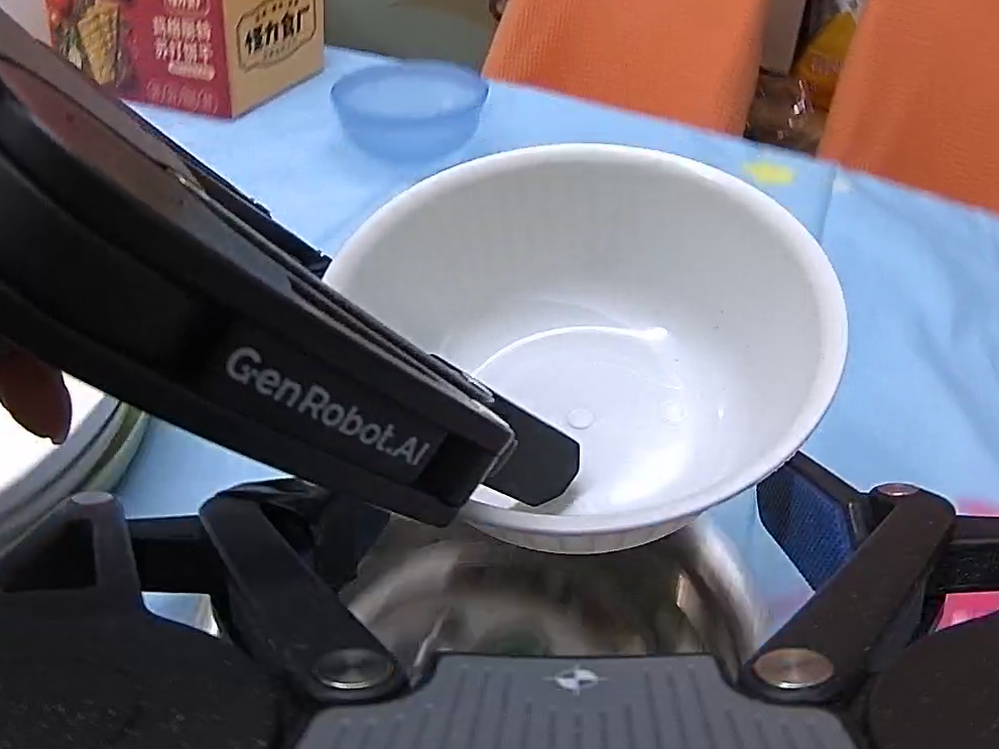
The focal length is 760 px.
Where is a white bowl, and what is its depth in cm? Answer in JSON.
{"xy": [629, 294], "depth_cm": 18.0}
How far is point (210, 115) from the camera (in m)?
0.50
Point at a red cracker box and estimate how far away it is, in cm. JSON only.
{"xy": [192, 3], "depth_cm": 45.7}
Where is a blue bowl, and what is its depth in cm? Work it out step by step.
Pixel: (393, 94)
Edge pixels: (336, 110), (481, 110)
Size in pixels = 481 - 336 = 145 px
True size ≈ 8.8 cm
Depth = focal length * true size / size in pixels = 760 * 8.8 / 145 = 46.1 cm
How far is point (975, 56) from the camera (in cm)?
82.1
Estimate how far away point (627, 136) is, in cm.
52.8
